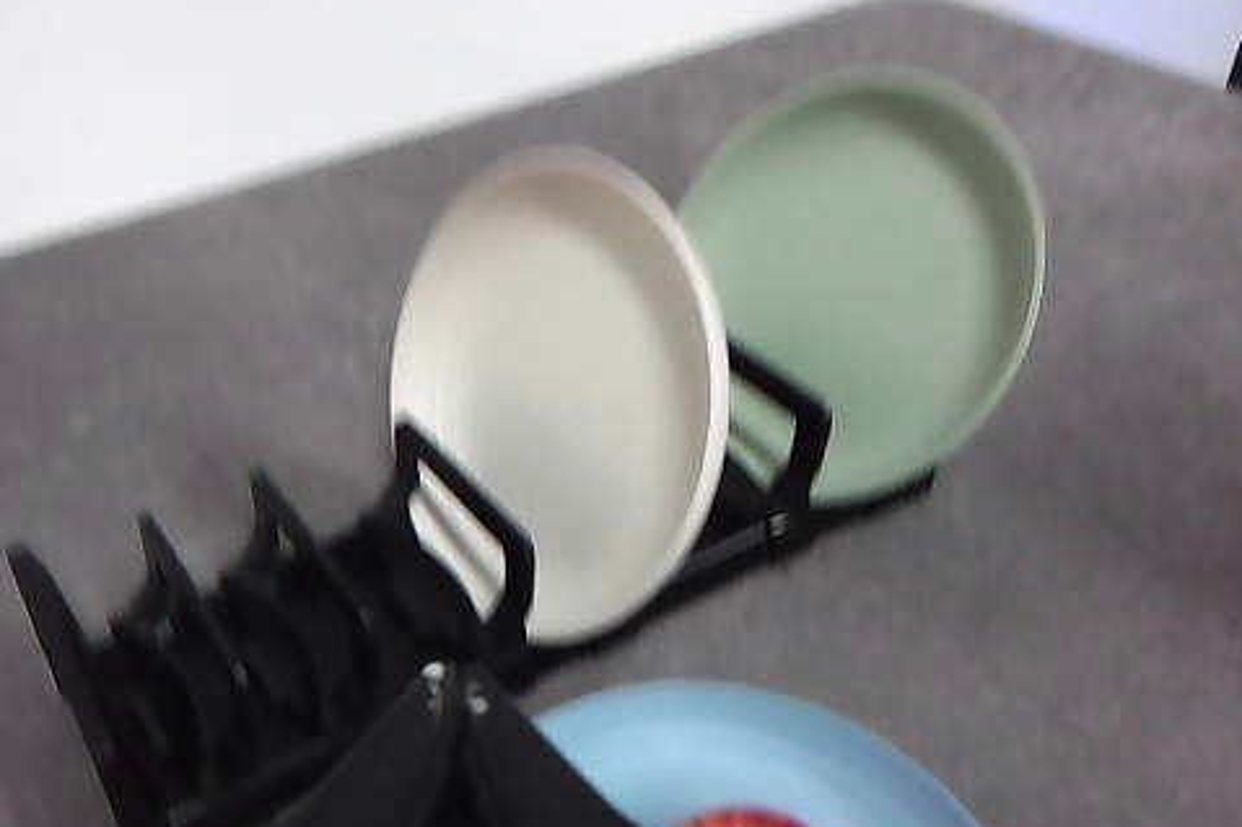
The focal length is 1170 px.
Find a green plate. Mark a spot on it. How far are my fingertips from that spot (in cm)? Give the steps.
Where the fingertips would meet: at (454, 706), depth ≈ 13.3 cm
Green plate: at (864, 213), depth ≈ 56.2 cm
Forward = object depth − fingertip depth = 56.2 − 13.3 = 42.9 cm
Right of the fingertips ≈ 19.5 cm
Down from the fingertips ≈ -14.8 cm
Straight-line distance = √(forward² + right² + down²) = √(42.9² + 19.5² + (-14.8)²) = 49.4 cm
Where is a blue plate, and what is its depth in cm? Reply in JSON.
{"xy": [670, 750], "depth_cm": 46.5}
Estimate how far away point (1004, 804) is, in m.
0.452
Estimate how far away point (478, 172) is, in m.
0.879
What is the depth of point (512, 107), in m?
0.965
